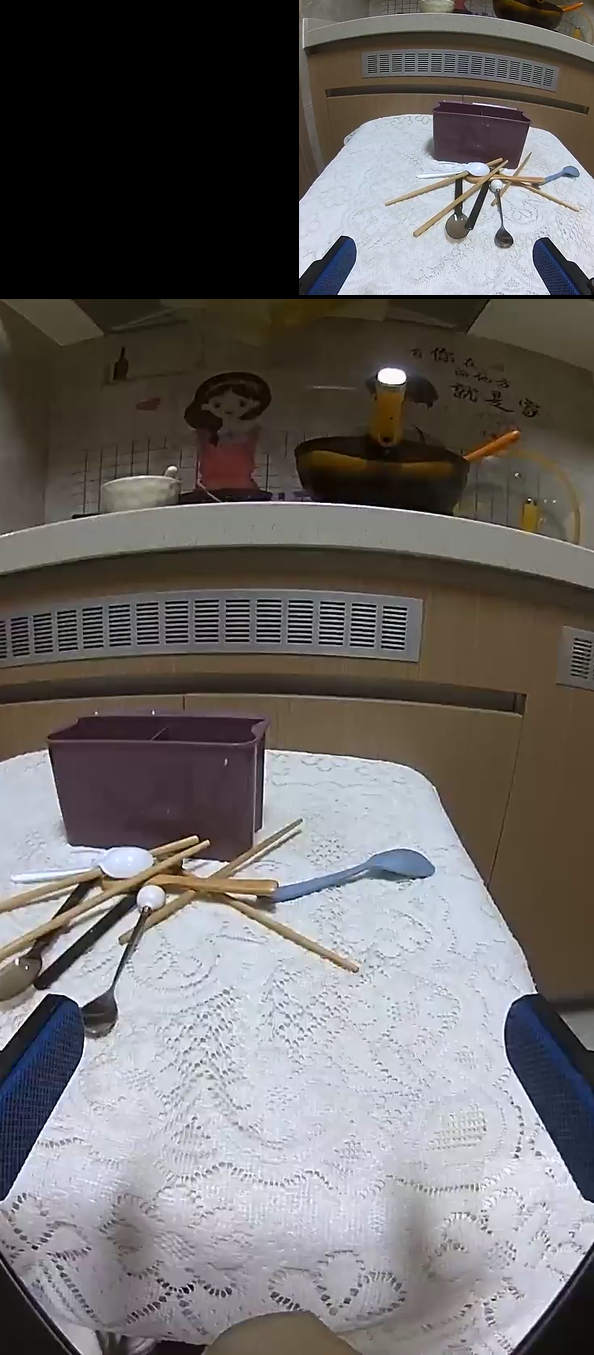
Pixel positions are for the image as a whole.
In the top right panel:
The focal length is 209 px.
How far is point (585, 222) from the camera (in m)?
0.28
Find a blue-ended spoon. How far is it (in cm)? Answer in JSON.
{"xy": [566, 173], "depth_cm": 39.1}
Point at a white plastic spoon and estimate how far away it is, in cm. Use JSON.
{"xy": [477, 169], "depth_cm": 36.8}
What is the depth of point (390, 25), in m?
0.44
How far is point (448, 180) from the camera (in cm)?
35.5
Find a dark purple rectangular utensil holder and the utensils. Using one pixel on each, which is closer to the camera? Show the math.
Dark purple rectangular utensil holder: pixel (480, 136), depth ≈ 38.2 cm
Utensils: pixel (478, 205), depth ≈ 31.4 cm
Compare the depths: 31.4 < 38.2
Closer to the camera: utensils
